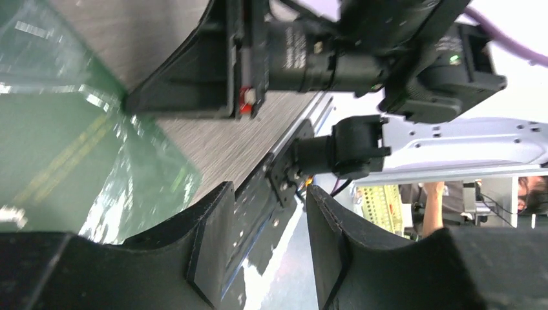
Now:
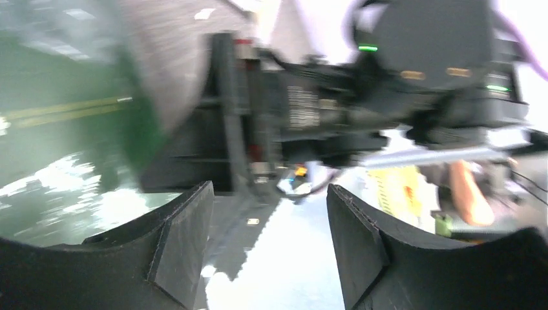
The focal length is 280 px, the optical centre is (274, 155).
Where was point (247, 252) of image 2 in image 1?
[273, 250]
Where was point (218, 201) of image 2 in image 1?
[250, 203]
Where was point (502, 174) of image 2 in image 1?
[474, 196]
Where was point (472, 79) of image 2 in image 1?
moved
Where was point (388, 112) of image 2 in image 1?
moved
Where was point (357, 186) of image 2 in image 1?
[350, 201]
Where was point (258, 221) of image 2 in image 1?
[278, 223]
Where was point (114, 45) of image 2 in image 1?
hidden
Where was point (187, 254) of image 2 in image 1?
on the gripper
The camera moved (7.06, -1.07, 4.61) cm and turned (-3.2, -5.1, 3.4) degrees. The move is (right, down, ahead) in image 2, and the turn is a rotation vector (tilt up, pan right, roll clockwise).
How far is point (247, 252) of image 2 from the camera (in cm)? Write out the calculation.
Same point in image 1: (273, 250)
Lens distortion: small
With the camera's turn undone = (273, 250) rotated by (3.2, 5.1, -3.4) degrees = (303, 232)
Shift in x = 303 - 247 = 56 px
Pixels from centre = 303 - 274 = 29 px
Depth = (focal length × move right - pixels from centre × move ahead) / shift = (280 × 7.06 - 29 × 4.61) / 56 = (1976.8 - 133.69) / 56 = 1843.11 / 56 = 32.9 cm
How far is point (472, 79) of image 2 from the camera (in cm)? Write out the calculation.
Same point in image 1: it moved, so can't triangulate
Depth ≈ 14.3 cm
